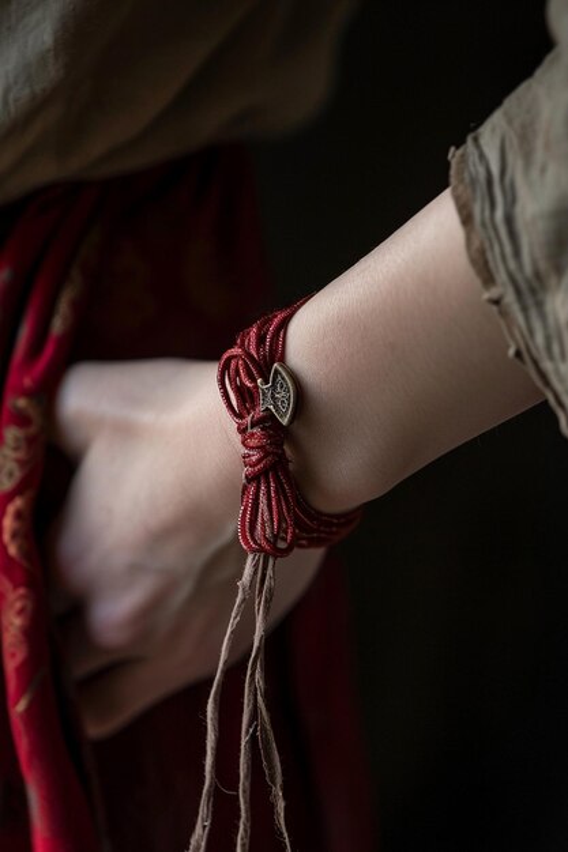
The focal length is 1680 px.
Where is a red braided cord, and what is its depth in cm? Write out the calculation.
Position in the image: (267, 452)
Edges: (245, 330), (289, 553)
Apparent size = sqrt((289 - 245)**2 + (553 - 330)**2) = 227 px
True size ~ 6.2 cm
Distance = focal length * true size / apparent size = 1680 * 6.2 / 227 = 45.9 cm
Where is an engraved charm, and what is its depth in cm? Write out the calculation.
Position in the image: (279, 394)
Edges: (277, 362), (282, 425)
Apparent size = sqrt((282 - 277)**2 + (425 - 362)**2) = 63 px
True size ~ 1.7 cm
Distance = focal length * true size / apparent size = 1680 * 1.7 / 63 = 45.3 cm
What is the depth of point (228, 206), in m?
0.62
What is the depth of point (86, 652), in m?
0.57
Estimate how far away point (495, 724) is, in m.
0.67
